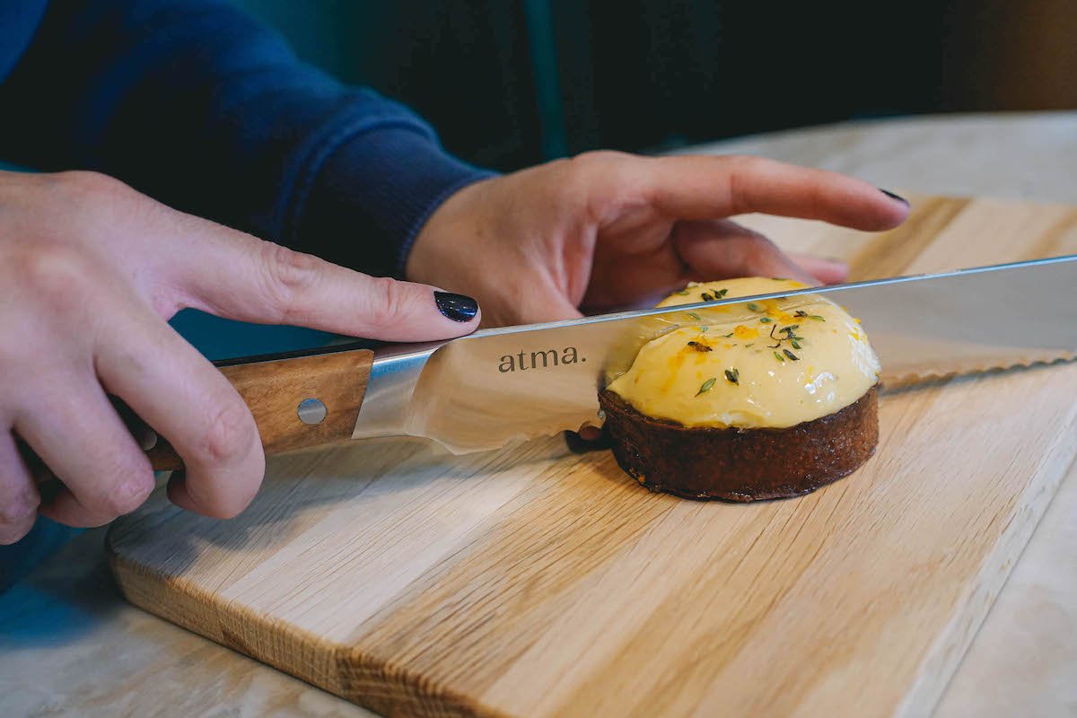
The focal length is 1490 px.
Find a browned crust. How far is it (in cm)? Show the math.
Position in the image: (741, 451)
Opposite edges: (614, 453), (872, 451)
Span in pixels = √((872 - 614)² + (453 - 451)²) = 258 px
Physical span ≈ 7.2 cm
Distance from the camera = focal length × physical span / span in pixels = 1490 × 7.2 / 258 = 41.6 cm
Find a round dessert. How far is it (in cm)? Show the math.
Position in the image: (748, 396)
Opposite edges: (608, 426), (877, 368)
Span in pixels = √((877 - 608)² + (426 - 368)²) = 275 px
Physical span ≈ 7.7 cm
Distance from the camera = focal length × physical span / span in pixels = 1490 × 7.7 / 275 = 41.7 cm
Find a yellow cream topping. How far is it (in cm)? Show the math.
Position in the image: (750, 360)
Opposite edges: (608, 385), (871, 349)
Span in pixels = √((871 - 608)² + (385 - 349)²) = 265 px
Physical span ≈ 7.4 cm
Distance from the camera = focal length × physical span / span in pixels = 1490 × 7.4 / 265 = 41.6 cm
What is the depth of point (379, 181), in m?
0.52
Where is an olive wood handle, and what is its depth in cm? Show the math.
Position in the image: (286, 398)
Opposite edges: (146, 452), (368, 374)
Span in pixels = √((368 - 146)² + (452 - 374)²) = 235 px
Physical span ≈ 6.4 cm
Distance from the camera = focal length × physical span / span in pixels = 1490 × 6.4 / 235 = 40.6 cm
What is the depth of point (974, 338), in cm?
45.8
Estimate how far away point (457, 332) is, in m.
0.41
